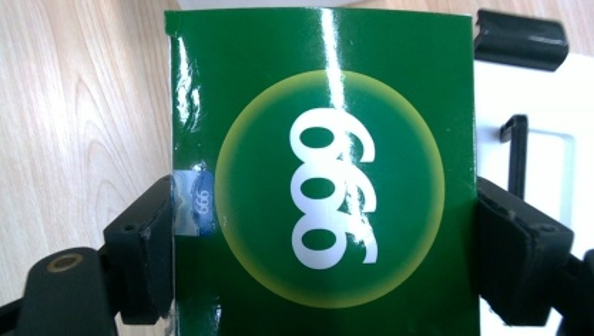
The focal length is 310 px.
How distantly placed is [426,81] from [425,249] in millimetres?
42

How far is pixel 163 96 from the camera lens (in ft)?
0.740

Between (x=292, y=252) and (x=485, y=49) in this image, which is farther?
(x=485, y=49)

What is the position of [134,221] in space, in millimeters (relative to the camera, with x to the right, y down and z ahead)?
(-35, 12, 66)

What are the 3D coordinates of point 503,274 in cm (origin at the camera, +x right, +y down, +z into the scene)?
(4.8, 2.5, 7.1)

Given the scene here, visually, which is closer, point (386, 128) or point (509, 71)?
point (386, 128)

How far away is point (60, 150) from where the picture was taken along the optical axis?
0.217 meters

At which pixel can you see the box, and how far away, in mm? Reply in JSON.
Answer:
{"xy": [321, 170], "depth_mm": 76}

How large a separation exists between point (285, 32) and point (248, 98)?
1.9 cm

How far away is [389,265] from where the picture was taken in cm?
7.7

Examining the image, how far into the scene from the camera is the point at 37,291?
0.053 m

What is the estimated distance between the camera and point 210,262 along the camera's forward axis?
0.076 metres

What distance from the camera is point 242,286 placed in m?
0.076

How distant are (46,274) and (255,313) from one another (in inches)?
1.75

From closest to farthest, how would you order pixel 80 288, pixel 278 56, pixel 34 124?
pixel 80 288 → pixel 278 56 → pixel 34 124

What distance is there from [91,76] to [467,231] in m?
0.254

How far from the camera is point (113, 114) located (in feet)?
0.727

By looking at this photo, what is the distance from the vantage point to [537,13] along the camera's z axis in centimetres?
25.8
